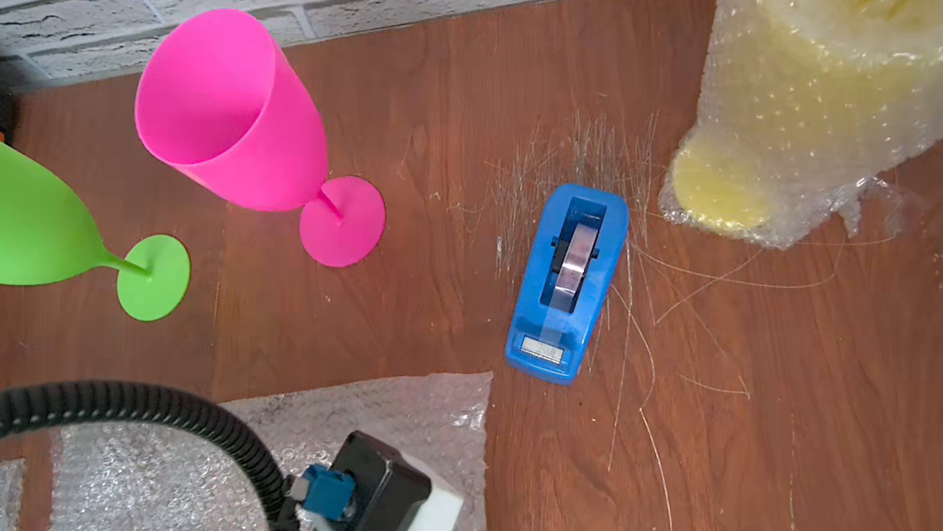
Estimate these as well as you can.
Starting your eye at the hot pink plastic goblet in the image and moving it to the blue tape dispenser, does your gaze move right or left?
right
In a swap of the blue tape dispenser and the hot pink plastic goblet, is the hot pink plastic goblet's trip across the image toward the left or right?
right
